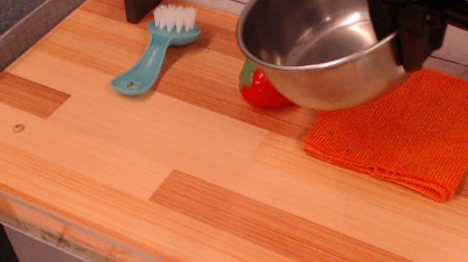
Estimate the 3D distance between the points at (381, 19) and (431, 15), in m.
0.03
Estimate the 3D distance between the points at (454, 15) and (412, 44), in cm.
3.0
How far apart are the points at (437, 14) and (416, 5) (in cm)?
1.4
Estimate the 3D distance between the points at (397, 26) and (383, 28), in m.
0.01
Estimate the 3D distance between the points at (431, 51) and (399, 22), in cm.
2.6
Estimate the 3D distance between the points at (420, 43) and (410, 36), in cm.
0.7
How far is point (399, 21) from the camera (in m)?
0.39
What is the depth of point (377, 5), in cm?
37.1
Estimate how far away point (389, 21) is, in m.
0.38
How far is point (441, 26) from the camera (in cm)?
38.6
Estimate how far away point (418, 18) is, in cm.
35.7
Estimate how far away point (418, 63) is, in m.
0.38
